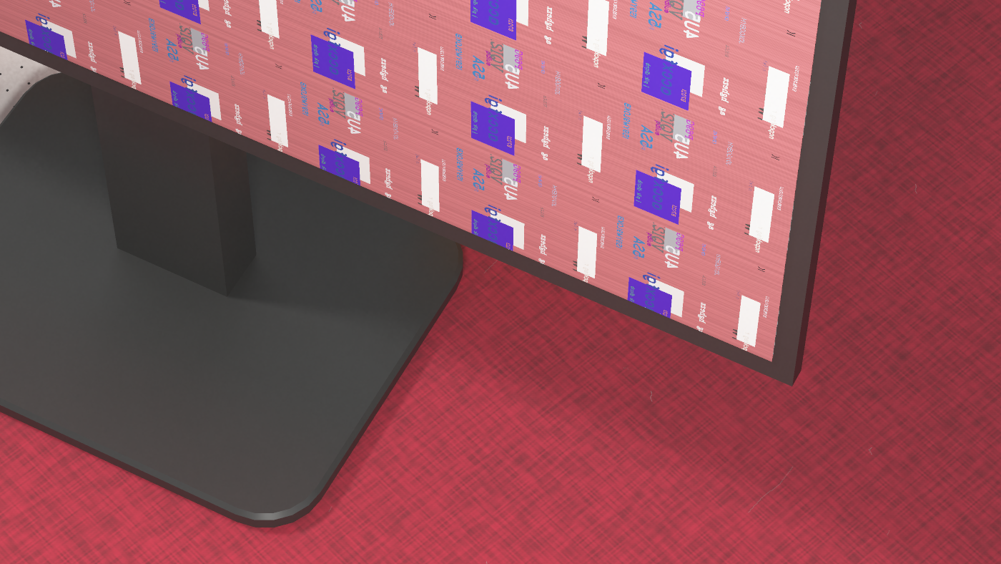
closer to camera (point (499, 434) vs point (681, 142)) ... point (681, 142)
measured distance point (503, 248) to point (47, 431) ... 0.24 m
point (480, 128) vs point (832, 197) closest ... point (480, 128)
